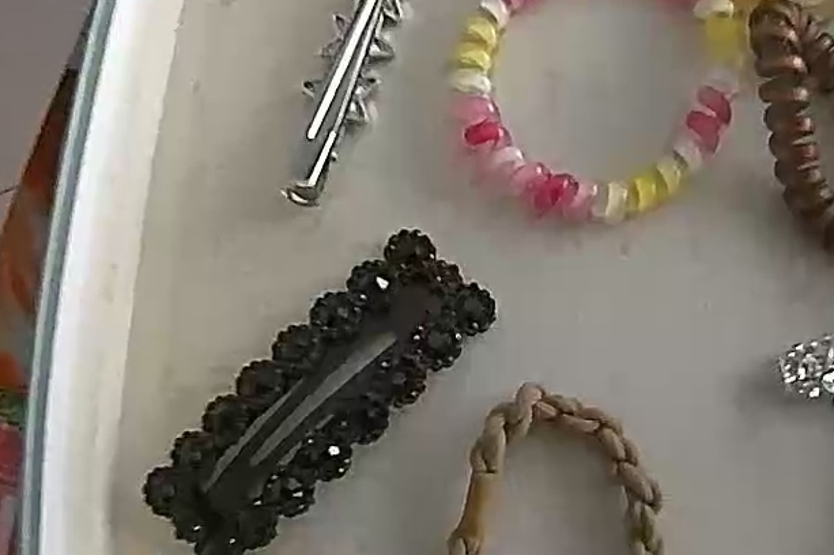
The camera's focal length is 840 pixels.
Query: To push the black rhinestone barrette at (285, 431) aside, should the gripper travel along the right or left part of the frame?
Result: Left
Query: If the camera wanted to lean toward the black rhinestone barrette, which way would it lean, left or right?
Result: Left
